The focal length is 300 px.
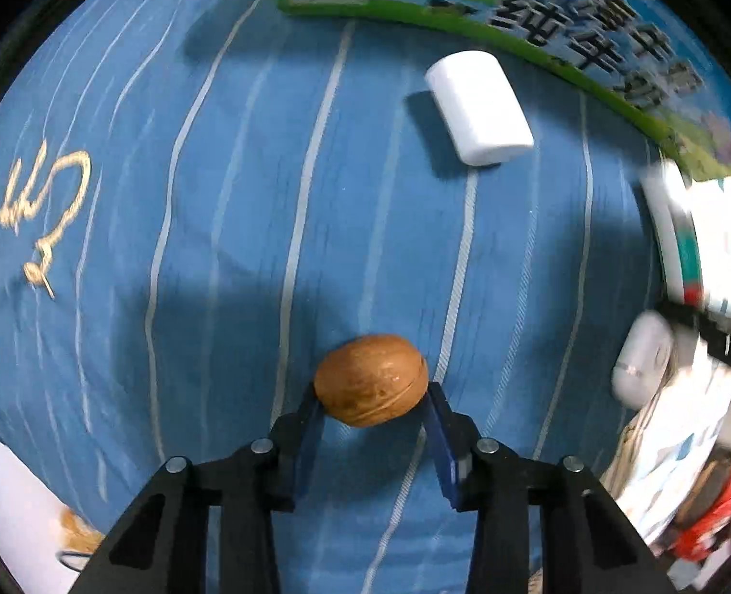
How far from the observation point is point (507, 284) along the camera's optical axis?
10.7 cm

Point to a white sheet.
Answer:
[19,514]

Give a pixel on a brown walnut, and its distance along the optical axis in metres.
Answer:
(371, 380), 0.092 metres

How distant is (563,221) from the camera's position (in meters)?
0.105

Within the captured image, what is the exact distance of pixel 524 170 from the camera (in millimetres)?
104

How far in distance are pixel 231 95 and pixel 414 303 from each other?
12.4 cm

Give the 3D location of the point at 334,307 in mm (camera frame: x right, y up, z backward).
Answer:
(-11, -4, -107)

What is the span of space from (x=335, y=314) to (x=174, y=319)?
7.2 cm

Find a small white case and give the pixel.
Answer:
[641,365]

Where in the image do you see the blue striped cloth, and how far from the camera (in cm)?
(226,226), 10.5 cm

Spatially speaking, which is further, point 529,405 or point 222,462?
point 529,405

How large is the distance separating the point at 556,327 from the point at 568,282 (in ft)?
0.067

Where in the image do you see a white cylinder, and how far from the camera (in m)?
(479, 106), 0.079 m

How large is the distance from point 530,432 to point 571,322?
0.054 m

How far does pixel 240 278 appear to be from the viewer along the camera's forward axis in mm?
107

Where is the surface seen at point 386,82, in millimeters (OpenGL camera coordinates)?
(8, 92, -101)

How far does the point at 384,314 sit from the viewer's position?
107mm

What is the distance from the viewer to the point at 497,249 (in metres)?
0.106

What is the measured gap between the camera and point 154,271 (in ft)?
0.349

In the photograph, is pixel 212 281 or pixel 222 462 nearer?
pixel 222 462

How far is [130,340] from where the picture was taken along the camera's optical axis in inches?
4.27

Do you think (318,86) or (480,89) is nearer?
(480,89)
